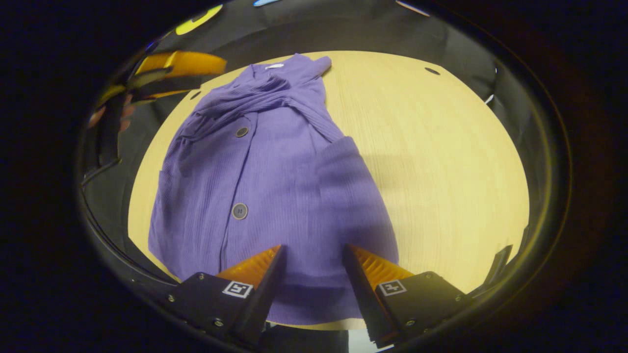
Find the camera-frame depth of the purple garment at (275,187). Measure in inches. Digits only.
6.4
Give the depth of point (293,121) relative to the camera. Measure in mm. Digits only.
200
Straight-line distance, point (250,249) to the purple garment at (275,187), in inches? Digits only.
3.2
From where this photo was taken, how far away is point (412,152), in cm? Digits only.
16.1
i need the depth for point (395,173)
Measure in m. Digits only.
0.154
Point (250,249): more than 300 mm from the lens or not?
nope
